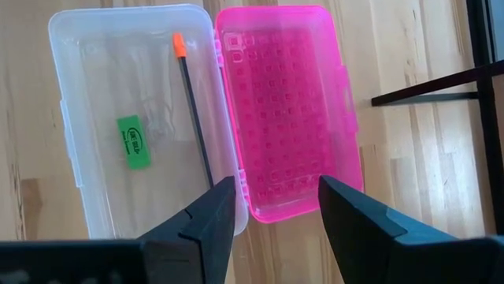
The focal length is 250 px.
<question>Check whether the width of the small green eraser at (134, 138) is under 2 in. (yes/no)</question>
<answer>Yes</answer>
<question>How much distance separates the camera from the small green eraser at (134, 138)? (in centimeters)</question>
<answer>24.1 cm</answer>
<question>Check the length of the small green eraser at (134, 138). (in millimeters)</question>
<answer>50 mm</answer>
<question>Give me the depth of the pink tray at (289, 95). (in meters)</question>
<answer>0.297 m</answer>
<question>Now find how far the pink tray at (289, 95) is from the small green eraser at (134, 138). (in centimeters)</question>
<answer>17.3 cm</answer>
